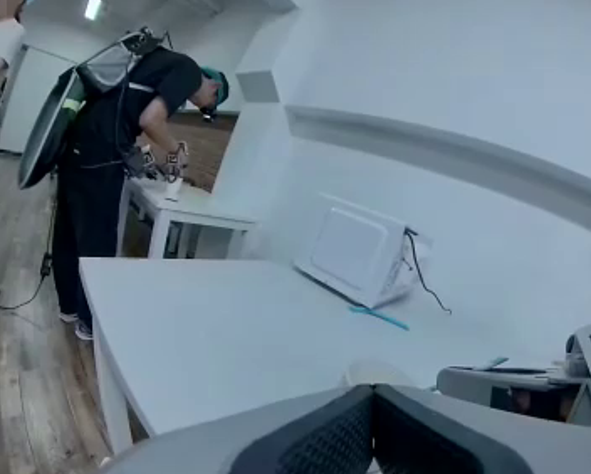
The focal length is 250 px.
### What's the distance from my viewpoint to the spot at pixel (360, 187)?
134.1 cm

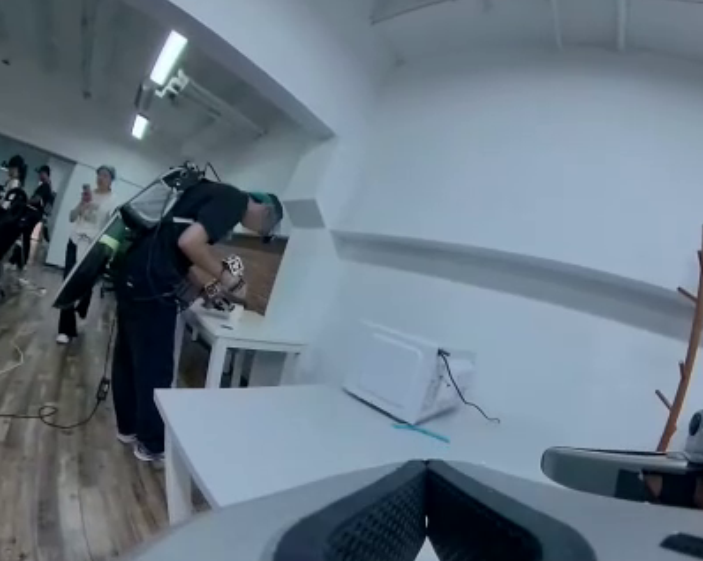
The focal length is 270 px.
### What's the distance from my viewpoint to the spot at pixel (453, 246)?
127.2 cm

